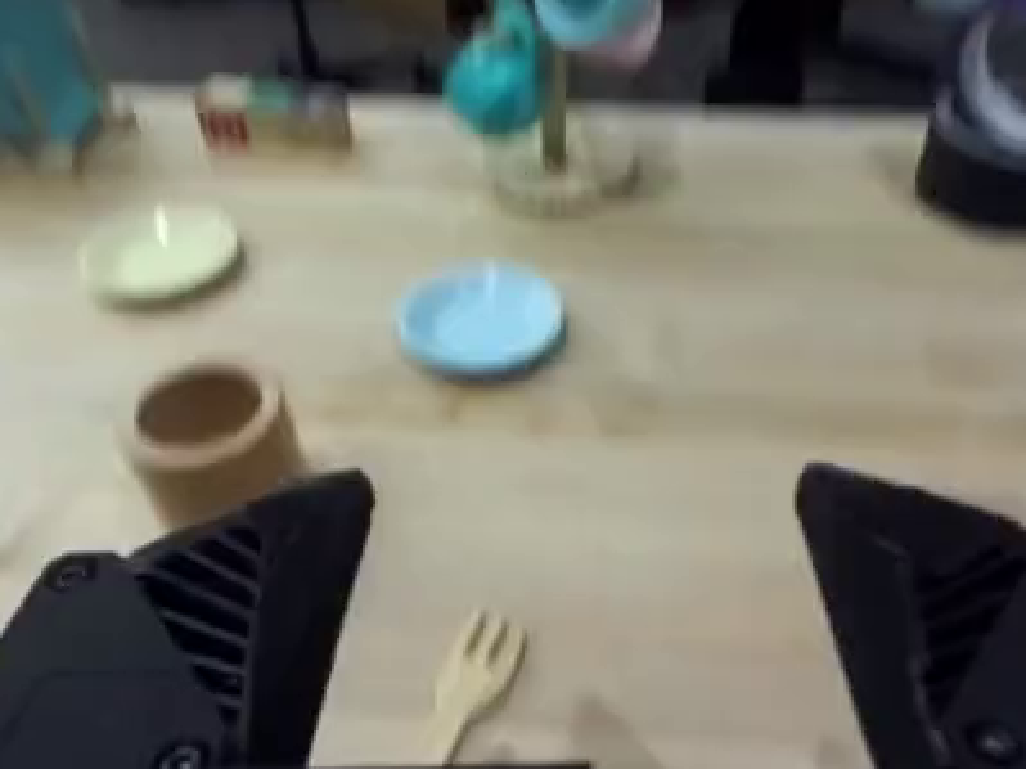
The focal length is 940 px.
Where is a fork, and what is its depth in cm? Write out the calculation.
Pixel: (482, 662)
Edge pixels: (438, 674), (492, 703)
Size in the image = √((492 − 438)² + (703 − 674)²) = 61 px
Real size ≈ 2.2 cm
Depth = focal length × real size ÷ size in the image = 940 × 2.2 ÷ 61 = 33.9 cm
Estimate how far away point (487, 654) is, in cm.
32.4
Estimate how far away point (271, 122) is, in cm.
57.9
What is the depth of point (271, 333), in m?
0.46
